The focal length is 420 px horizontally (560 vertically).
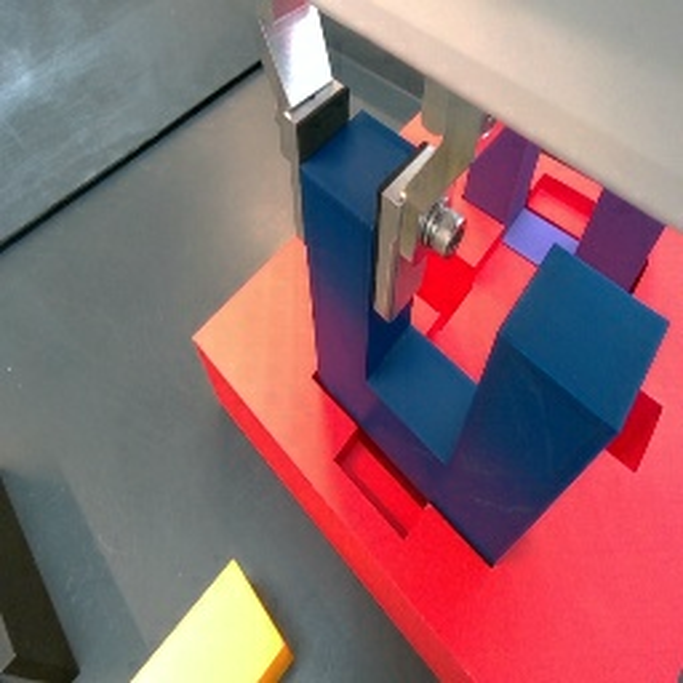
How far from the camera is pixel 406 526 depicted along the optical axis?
0.187m

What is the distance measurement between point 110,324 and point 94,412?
0.055 m

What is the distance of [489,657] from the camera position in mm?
153

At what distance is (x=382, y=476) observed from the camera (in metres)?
0.198

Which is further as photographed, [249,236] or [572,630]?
[249,236]

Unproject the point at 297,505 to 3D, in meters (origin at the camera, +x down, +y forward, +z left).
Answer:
(0.071, 0.237, 0.021)

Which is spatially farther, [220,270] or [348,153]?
[220,270]

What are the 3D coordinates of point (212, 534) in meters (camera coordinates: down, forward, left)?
(0.082, 0.232, 0.068)

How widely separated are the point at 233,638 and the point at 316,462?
65 millimetres

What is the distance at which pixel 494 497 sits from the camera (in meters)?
0.143

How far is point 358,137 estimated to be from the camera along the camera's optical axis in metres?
0.138

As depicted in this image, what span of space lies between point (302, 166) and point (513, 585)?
5.66 inches

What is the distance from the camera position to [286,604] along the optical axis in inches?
8.45

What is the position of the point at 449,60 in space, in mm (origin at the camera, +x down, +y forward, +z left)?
(-38, 75, -21)

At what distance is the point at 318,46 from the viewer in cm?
12.8

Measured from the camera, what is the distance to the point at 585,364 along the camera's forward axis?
10.0 cm

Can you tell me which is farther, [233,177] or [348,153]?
[233,177]

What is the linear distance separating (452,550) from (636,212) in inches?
5.88

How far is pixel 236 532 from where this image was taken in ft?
0.763

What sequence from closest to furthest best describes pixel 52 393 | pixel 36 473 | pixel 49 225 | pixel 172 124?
1. pixel 36 473
2. pixel 52 393
3. pixel 49 225
4. pixel 172 124

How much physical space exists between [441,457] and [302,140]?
0.101 meters

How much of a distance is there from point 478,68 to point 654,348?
72mm

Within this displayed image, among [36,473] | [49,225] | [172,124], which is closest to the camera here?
[36,473]
